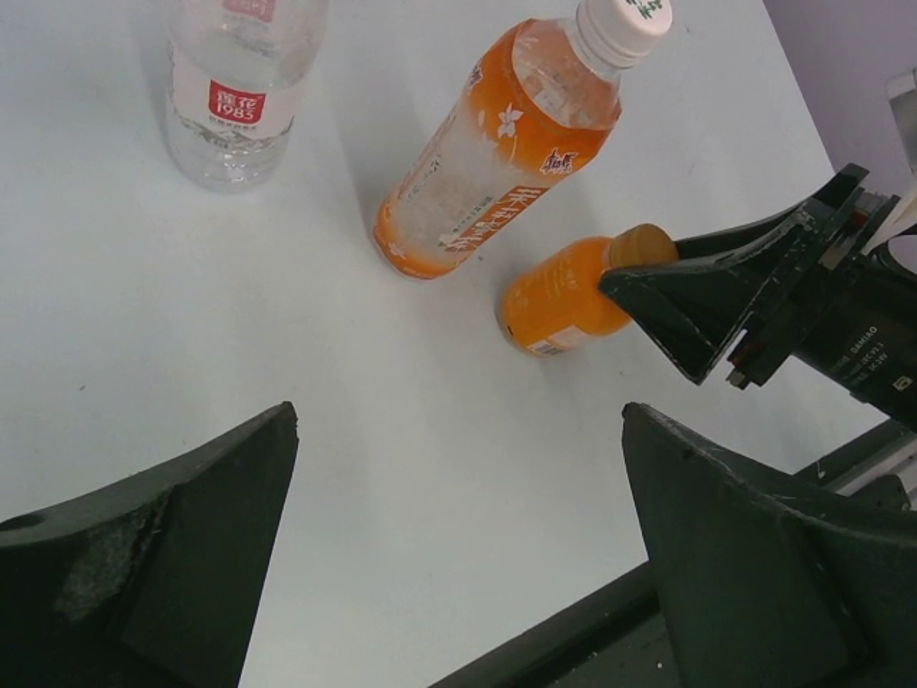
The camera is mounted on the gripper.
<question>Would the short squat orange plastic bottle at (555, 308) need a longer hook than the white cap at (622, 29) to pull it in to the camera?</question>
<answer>Yes.</answer>
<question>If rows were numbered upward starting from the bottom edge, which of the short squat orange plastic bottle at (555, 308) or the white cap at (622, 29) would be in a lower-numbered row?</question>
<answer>The short squat orange plastic bottle.</answer>
